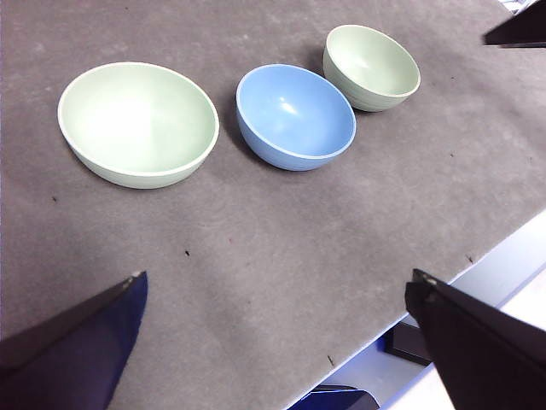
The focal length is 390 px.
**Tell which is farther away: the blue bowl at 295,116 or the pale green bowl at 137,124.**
blue bowl

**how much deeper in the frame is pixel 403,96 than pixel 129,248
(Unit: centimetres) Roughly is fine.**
16

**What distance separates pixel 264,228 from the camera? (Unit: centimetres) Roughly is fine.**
39

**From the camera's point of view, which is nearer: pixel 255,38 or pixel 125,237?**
pixel 125,237

